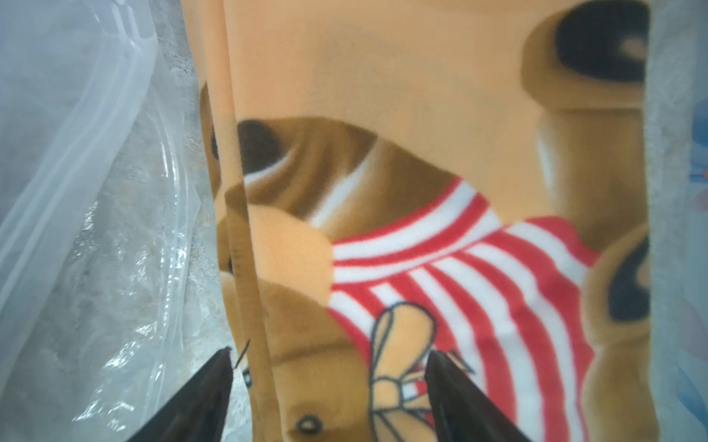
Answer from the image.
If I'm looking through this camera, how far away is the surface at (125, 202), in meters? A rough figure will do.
around 0.19 m
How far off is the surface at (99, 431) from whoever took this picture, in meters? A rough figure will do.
around 0.20 m
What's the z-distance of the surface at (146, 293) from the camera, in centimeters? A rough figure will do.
around 20 cm
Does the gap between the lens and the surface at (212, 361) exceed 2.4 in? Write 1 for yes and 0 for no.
1
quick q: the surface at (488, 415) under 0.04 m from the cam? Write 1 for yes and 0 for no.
0
